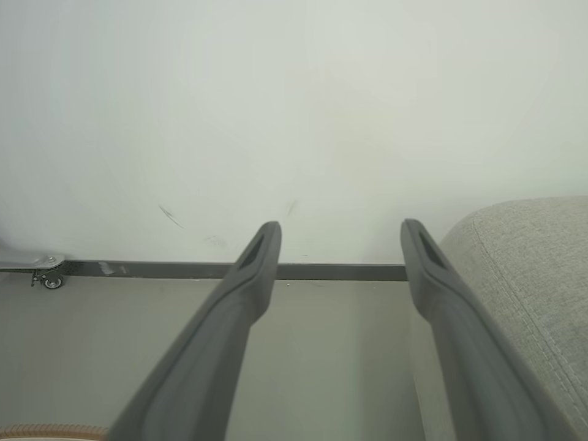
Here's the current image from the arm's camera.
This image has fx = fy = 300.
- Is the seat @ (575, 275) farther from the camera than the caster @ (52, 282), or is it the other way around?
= caster
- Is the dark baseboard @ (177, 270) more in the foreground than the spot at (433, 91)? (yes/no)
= no
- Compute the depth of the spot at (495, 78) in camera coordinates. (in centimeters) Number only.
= 44.4
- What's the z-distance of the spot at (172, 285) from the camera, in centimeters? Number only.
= 74.7
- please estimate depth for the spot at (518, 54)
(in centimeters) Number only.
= 42.1
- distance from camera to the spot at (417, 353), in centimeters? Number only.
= 36.0
